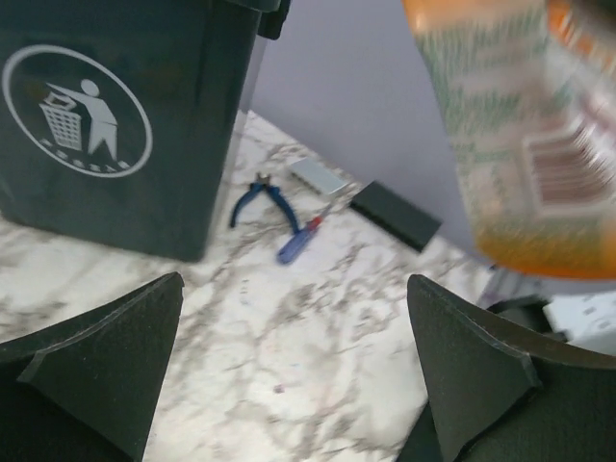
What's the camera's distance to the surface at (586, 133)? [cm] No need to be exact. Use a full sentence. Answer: The surface at (586, 133) lies at roughly 10cm from the camera.
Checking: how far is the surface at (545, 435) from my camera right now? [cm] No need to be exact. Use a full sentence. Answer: From the lens, the surface at (545, 435) is about 6cm away.
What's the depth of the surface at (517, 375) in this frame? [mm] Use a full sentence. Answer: Looking through the camera, the surface at (517, 375) is about 70mm away.
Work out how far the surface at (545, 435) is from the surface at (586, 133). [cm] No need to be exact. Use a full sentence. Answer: Between the surface at (545, 435) and the surface at (586, 133), the distance is 8cm.
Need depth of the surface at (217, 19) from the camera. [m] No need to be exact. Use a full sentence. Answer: The depth of the surface at (217, 19) is 0.28m.
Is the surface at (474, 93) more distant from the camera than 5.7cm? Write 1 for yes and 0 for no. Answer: 1
